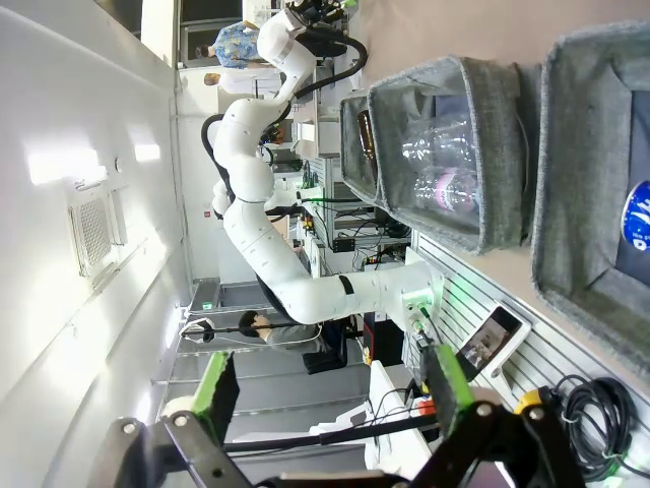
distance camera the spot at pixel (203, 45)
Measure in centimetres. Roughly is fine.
493

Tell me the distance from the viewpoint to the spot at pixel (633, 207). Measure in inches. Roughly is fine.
8

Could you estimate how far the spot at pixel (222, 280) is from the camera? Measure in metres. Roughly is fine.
6.09

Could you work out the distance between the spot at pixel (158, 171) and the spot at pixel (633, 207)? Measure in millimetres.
5038

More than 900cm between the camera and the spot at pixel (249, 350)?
no

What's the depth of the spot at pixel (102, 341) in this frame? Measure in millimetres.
2534

